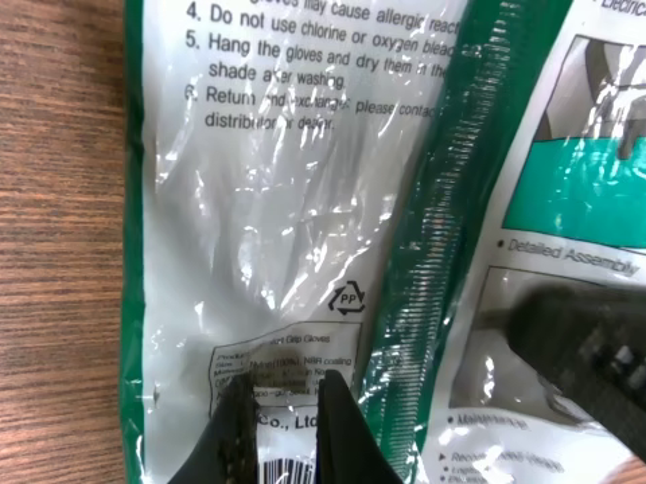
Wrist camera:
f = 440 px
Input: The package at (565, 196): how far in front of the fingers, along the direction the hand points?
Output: Measured along the approach axis, the fingertips are short of the package at (565, 196) by 20 millimeters.
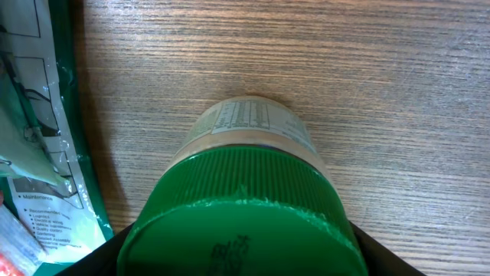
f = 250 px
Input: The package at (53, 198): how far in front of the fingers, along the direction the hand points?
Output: Measured along the approach axis, the fingertips are short of the package at (53, 198) by 51 millimeters.
